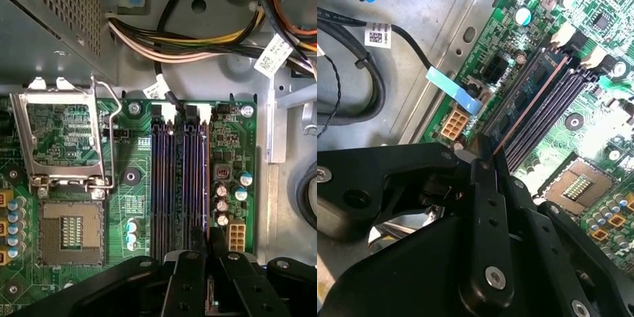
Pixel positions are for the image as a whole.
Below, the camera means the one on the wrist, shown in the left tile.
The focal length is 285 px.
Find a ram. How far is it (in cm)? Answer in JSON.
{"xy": [206, 210], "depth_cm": 17.1}
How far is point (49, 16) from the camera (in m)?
0.09
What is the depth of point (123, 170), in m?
0.18
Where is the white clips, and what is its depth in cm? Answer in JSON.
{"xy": [202, 113], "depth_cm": 16.6}
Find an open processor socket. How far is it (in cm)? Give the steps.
Pixel: (68, 234)
Edges: (40, 232), (103, 233)
Span in the image = √((103 - 40)² + (233 - 232)²) = 63 px
True span ≈ 4.0 cm
Distance = focal length × true span / span in the image = 285 × 4.0 / 63 = 18.1 cm
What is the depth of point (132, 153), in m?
0.18
